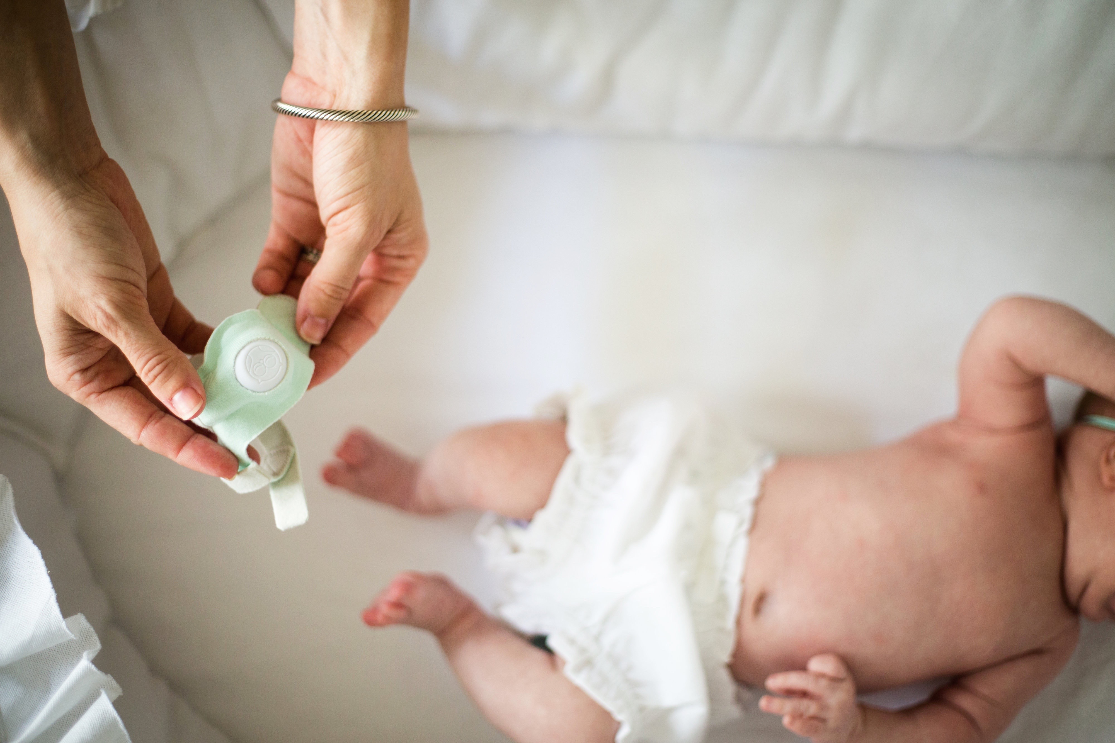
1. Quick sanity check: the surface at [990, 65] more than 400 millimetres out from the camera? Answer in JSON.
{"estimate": true}
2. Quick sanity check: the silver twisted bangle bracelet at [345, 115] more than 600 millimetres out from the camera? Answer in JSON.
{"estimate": false}
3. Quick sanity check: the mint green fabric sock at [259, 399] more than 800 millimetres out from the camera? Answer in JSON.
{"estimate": false}
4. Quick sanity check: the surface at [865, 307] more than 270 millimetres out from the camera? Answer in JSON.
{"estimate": true}
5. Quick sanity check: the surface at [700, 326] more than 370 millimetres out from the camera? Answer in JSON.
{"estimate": true}
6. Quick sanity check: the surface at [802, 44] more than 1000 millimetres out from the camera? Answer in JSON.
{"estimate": false}
